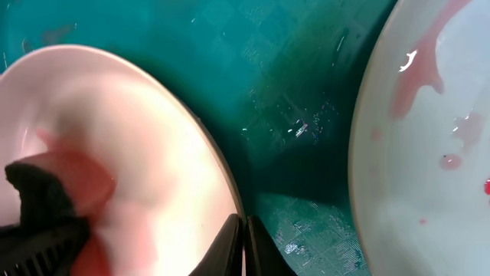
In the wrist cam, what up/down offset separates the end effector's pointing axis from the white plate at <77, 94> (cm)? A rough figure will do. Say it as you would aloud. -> up four centimetres
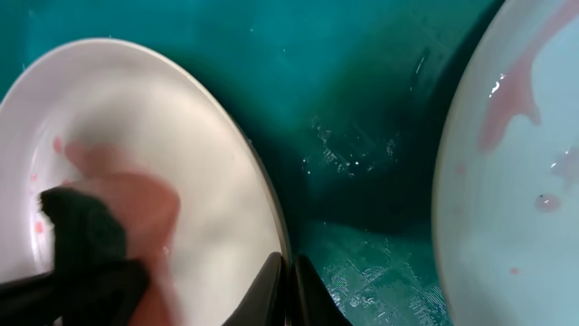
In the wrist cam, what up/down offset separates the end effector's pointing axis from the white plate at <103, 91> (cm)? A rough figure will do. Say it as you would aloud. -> up four centimetres
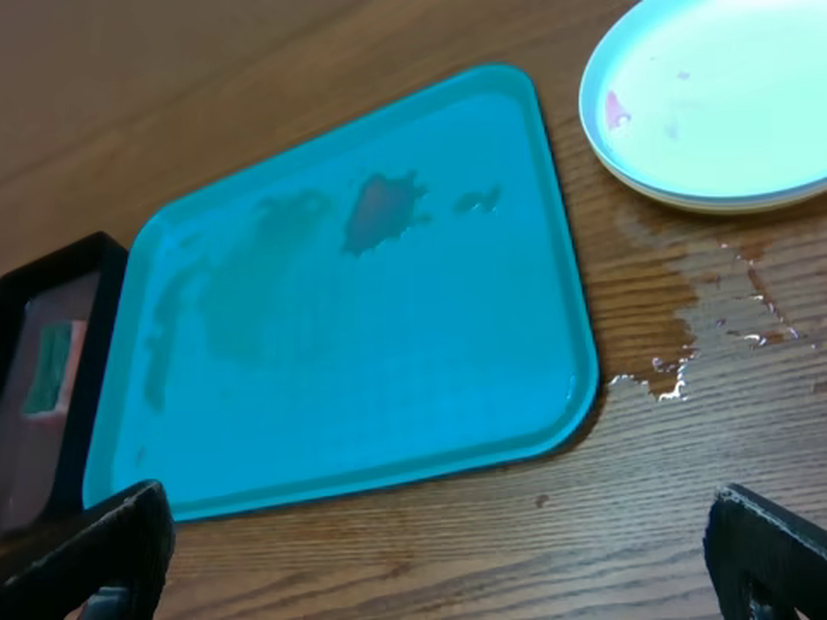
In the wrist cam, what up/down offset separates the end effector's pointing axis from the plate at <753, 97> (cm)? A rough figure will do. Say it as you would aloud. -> up five centimetres
